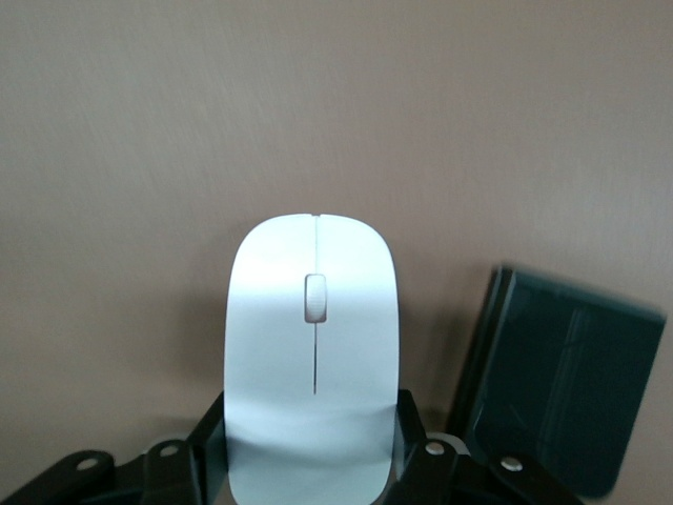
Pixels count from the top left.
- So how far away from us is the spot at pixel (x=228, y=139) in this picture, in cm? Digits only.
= 15.3
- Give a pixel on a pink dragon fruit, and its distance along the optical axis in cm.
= Not visible.
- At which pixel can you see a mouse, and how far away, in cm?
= (x=312, y=346), 12.7 centimeters
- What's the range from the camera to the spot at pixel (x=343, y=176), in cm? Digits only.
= 16.0
